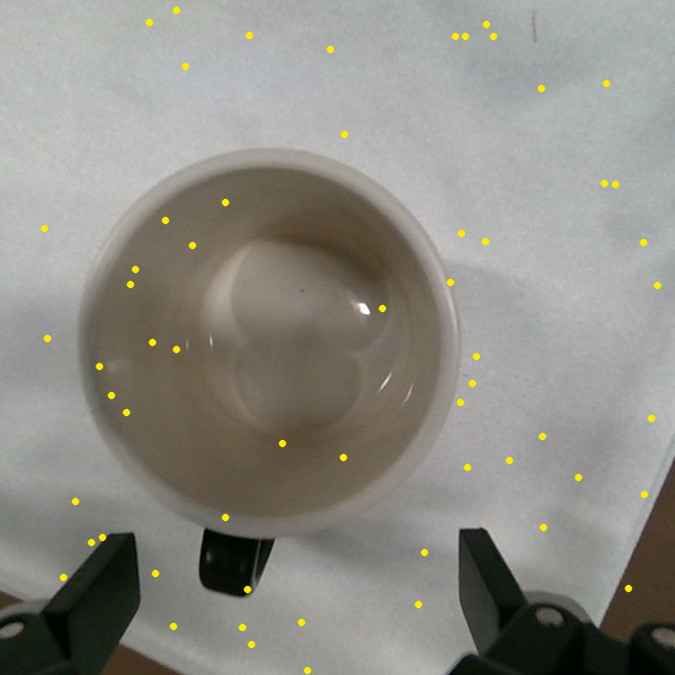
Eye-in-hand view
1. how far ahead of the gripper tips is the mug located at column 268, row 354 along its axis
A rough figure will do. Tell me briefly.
6cm.
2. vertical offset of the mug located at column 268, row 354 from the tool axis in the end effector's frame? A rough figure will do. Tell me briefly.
5cm up.
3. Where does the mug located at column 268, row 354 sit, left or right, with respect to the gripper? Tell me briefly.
Looks like left.
